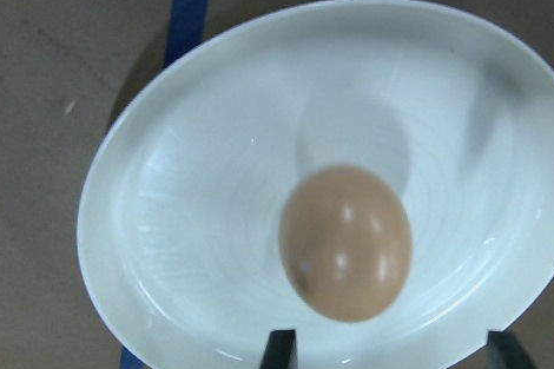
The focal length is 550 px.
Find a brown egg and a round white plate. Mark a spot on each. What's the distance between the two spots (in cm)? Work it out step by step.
Brown egg: pixel (343, 224), depth ≈ 20.6 cm
Round white plate: pixel (414, 91), depth ≈ 18.6 cm
Offset in the image plane ≈ 5.3 cm
Depth offset = 20.6 − 18.6 = 2.0 cm
Straight-line distance = √(offset in the image plane² + depth offset²) = √(5.3² + 2.0²) = 5.7 cm
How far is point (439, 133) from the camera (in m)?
0.198
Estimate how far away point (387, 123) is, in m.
0.192
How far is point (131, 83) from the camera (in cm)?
17.2
